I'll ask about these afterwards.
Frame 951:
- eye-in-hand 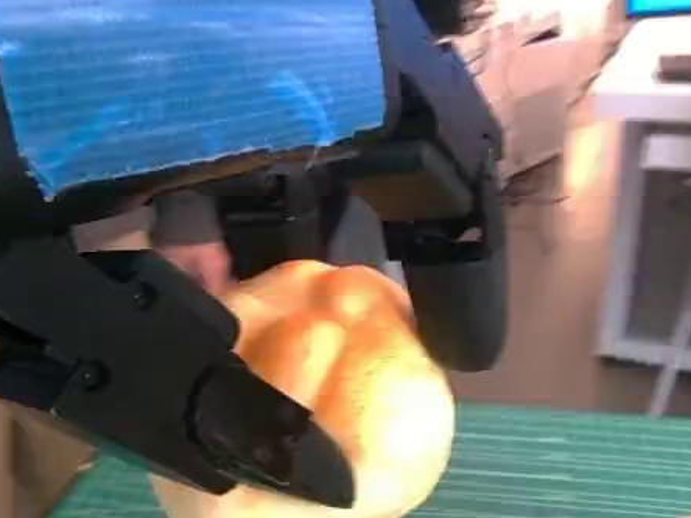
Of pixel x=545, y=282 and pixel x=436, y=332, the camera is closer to pixel x=436, y=332.
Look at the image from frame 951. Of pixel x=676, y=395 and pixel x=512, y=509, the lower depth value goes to pixel x=512, y=509.
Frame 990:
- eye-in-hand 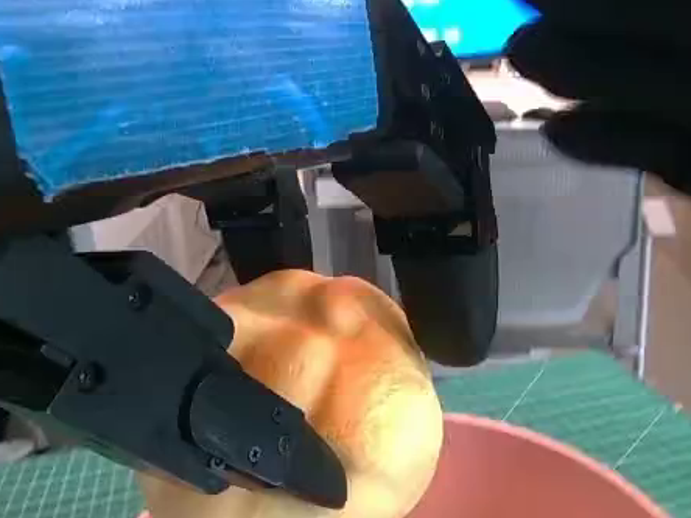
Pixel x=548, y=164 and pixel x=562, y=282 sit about 0.2 metres from each other.
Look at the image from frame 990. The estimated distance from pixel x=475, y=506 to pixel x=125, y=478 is 0.2 metres.
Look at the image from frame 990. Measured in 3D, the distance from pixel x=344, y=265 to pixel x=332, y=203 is 0.2 metres.
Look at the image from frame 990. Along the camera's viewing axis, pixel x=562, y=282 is 1.1 metres out.
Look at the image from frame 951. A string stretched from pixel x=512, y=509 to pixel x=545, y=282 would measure 1.9 metres.
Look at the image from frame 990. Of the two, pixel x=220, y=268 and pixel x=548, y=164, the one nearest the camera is pixel x=548, y=164.
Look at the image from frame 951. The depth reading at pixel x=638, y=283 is 1.4 metres.
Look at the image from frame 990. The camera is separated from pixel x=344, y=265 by 1.5 metres.
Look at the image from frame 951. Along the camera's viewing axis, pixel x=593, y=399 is 1.5 metres out.
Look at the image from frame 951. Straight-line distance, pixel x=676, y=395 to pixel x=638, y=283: 0.3 metres.
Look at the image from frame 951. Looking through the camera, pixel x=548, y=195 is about 2.7 metres away.
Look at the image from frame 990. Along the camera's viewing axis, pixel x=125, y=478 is 0.4 metres out.
